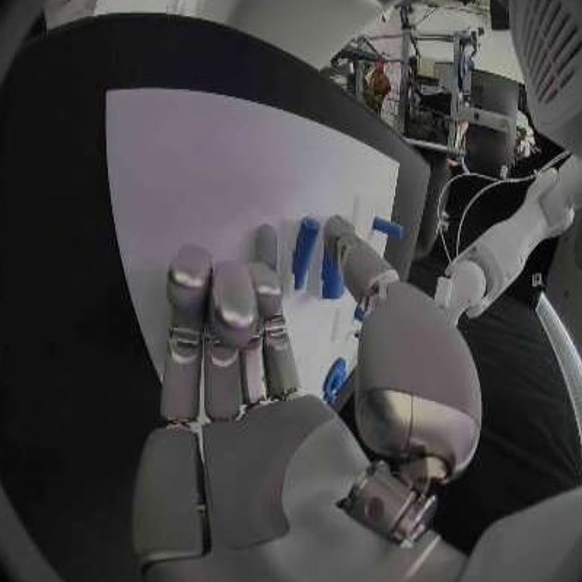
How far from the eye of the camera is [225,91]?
89 mm

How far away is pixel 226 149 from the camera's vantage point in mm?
103

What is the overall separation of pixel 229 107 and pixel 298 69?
0.223 ft

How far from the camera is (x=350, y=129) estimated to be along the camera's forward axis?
0.175m

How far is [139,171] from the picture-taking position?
7.4cm

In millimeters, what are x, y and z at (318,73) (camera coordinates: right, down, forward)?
(22, -147, 124)

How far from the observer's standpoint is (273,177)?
5.18 inches

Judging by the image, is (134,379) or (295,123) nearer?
(134,379)

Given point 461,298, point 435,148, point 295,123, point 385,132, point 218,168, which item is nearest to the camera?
point 218,168

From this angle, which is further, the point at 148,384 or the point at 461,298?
the point at 461,298

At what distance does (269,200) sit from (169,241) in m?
0.072

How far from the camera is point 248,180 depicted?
0.120 m

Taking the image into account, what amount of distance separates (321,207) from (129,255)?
15.7cm

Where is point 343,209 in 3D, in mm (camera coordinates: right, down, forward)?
(58, -73, 204)

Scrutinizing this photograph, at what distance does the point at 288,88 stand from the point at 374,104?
1549 mm

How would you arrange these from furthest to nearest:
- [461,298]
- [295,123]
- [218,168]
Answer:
1. [461,298]
2. [295,123]
3. [218,168]

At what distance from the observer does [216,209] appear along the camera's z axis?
0.365ft

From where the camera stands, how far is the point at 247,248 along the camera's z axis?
136 mm

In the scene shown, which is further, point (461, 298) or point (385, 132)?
point (461, 298)

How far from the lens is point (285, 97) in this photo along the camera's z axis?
11.5cm

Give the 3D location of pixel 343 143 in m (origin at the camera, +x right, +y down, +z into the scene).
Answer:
(0.052, -0.120, 0.171)

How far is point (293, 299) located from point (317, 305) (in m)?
0.046

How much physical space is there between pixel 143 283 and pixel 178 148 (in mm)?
62
